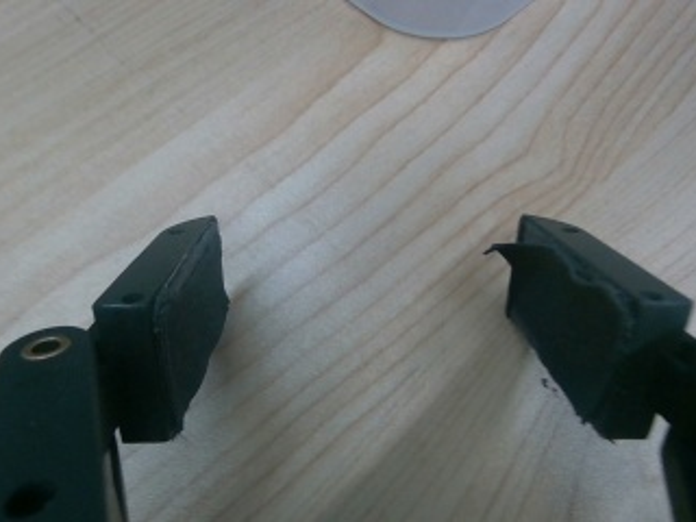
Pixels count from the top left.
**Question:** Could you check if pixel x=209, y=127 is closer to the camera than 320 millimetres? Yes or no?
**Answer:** Yes

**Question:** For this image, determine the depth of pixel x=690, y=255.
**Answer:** Approx. 114 millimetres

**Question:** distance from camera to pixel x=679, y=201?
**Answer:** Approx. 120 millimetres

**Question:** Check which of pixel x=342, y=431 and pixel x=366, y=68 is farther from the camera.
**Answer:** Pixel x=366, y=68

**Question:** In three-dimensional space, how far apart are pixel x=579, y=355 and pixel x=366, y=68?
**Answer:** Approx. 98 millimetres

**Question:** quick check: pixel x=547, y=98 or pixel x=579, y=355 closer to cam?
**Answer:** Pixel x=579, y=355

